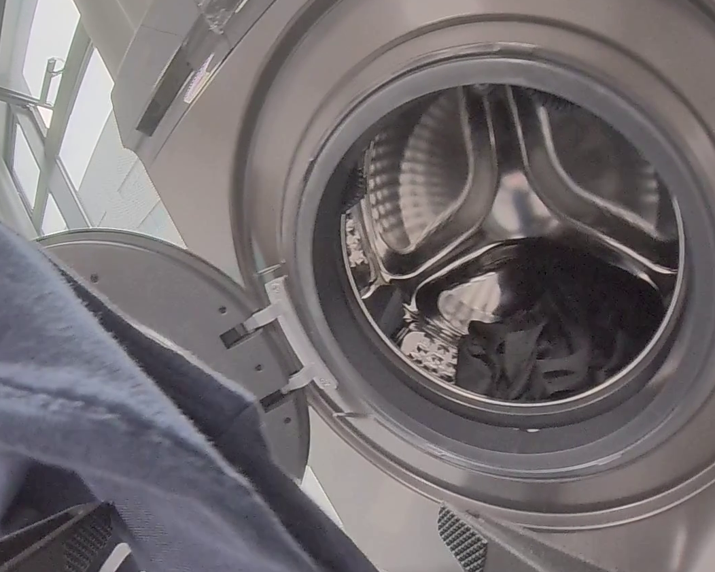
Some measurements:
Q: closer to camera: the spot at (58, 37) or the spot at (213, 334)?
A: The spot at (213, 334)
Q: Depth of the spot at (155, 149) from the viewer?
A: ~34.4cm
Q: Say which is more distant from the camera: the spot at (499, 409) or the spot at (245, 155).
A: The spot at (499, 409)
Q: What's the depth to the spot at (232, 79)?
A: ~26.0cm
